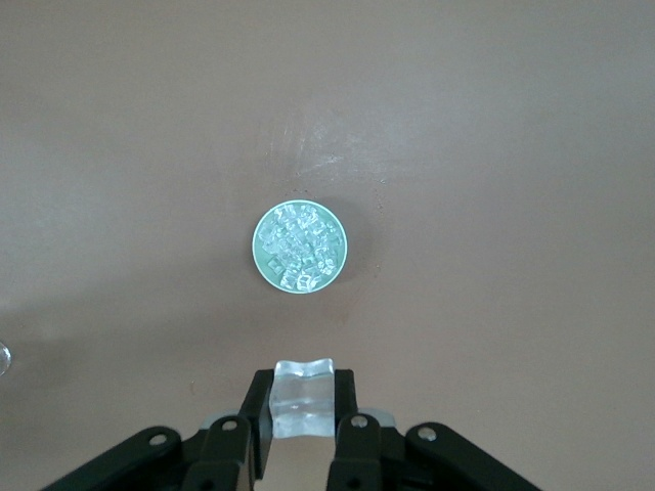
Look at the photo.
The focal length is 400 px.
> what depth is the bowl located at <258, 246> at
56.6 cm
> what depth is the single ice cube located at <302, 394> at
14.2 cm
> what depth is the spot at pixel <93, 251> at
61.5 cm
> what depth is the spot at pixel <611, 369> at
64.6 cm
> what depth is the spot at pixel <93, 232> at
61.0 cm
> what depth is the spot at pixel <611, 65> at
57.2 cm
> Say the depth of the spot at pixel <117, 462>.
9.8 cm
